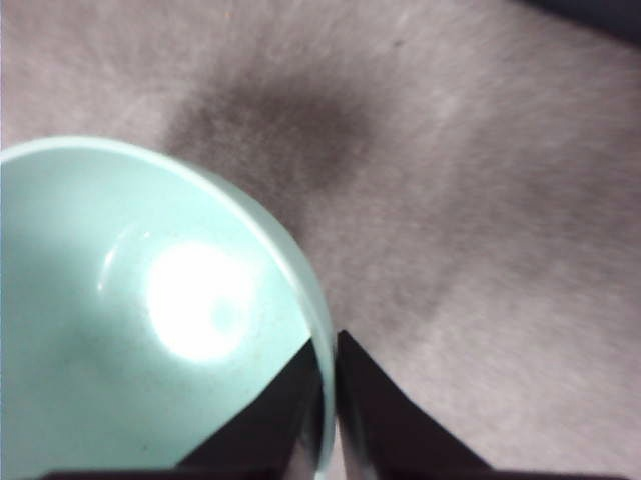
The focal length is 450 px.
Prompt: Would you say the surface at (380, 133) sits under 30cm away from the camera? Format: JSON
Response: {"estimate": true}

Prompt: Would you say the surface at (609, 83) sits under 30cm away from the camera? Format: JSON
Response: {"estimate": true}

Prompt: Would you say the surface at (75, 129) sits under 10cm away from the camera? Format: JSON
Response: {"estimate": false}

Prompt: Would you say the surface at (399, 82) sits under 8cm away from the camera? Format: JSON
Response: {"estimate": false}

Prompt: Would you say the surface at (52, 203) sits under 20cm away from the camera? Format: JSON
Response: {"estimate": true}

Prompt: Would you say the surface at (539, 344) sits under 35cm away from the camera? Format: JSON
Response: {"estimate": true}

